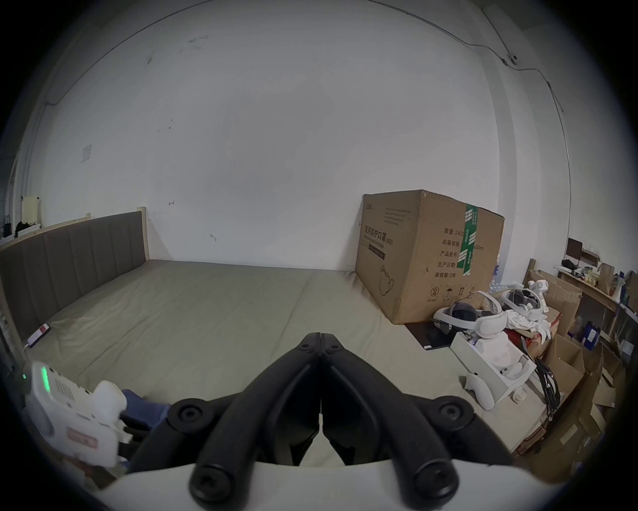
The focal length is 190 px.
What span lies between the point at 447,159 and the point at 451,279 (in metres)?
1.019

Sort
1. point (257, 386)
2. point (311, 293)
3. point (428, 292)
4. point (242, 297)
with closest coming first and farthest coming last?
point (257, 386), point (428, 292), point (242, 297), point (311, 293)

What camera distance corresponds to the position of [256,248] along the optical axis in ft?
3.724

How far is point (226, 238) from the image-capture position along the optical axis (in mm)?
1097

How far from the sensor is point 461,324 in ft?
1.511

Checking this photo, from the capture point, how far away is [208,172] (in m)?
0.971

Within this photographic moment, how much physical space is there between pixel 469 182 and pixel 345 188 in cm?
106.6

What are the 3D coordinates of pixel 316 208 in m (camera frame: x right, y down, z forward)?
(-0.010, -0.283, 1.112)

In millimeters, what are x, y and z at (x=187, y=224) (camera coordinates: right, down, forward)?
(-862, -205, 1040)

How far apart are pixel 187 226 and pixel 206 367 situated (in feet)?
3.322

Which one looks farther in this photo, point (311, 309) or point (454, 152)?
point (454, 152)

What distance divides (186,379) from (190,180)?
113.3cm

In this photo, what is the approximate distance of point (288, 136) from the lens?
3.186 ft

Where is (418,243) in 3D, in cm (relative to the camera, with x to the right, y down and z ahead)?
(33.2, -4.1, 57.2)

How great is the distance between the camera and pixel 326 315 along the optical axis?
0.687 m

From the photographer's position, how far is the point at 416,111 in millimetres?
956

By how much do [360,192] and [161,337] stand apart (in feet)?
3.936

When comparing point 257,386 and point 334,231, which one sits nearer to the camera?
point 257,386

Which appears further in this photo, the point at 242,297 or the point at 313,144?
the point at 313,144

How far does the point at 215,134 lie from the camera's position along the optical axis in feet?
2.971

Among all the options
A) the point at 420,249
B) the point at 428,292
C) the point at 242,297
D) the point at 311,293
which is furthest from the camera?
the point at 311,293

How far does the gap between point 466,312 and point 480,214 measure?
39.4 cm

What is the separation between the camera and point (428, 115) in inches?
38.02
